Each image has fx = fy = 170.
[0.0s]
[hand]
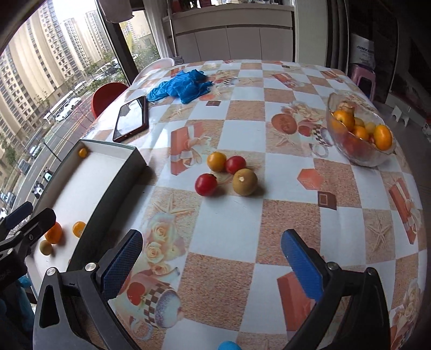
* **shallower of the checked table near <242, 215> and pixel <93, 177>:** checked table near <242, 215>
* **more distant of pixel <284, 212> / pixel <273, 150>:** pixel <273, 150>
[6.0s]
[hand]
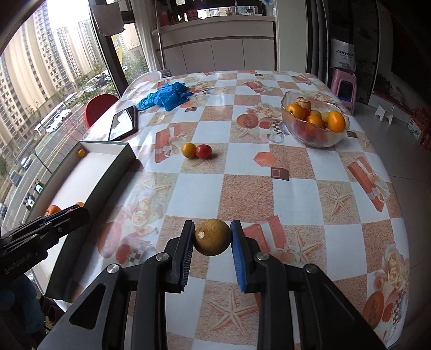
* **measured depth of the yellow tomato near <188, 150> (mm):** 234
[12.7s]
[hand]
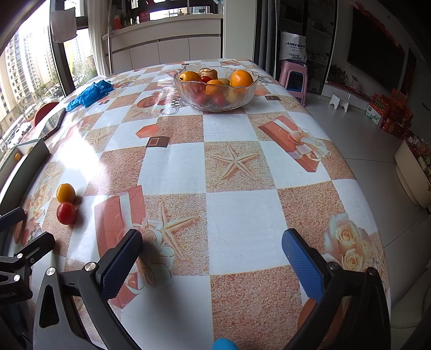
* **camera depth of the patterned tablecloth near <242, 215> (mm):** 124
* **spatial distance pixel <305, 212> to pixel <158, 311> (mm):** 134
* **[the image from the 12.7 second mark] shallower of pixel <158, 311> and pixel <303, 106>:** pixel <158, 311>
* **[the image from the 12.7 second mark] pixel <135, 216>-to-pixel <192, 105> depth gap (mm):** 88
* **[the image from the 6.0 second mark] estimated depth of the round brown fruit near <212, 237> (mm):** 103
